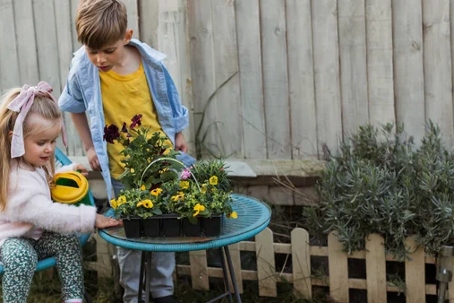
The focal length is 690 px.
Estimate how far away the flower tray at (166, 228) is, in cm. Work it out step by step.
Endpoints: (123, 226), (221, 226)
Actual span ≈ 37.8 cm
Span in pixels = 221 - 123 = 98 px
Depth = focal length × actual span / span in pixels = 690 × 37.8 / 98 = 266.1 cm
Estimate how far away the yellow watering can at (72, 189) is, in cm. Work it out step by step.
Endpoints: (50, 188), (89, 188)
Actual span ≈ 17.1 cm
Span in pixels = 89 - 50 = 39 px
Depth = focal length × actual span / span in pixels = 690 × 17.1 / 39 = 302.5 cm
